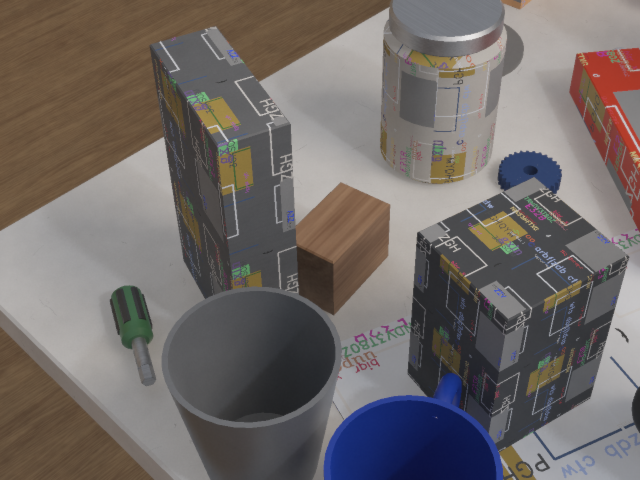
The camera's distance to the box at (514, 308) comes out to 48.2 cm.
Of the two, the block at (341, 246) and the spot at pixel (590, 255), the one nearest the camera is the spot at pixel (590, 255).
Seen from the camera, the screwdriver at (134, 328) lies at a depth of 60.6 cm.
Measured from the camera, the jar at (441, 87) is 65.6 cm away.
As for the spot at pixel (252, 25) and the spot at pixel (306, 454), the farther away is the spot at pixel (252, 25).
The depth at the spot at pixel (475, 29) is 64.1 cm.
Relative to the camera, the spot at pixel (633, 215) sits at a depth of 68.8 cm.
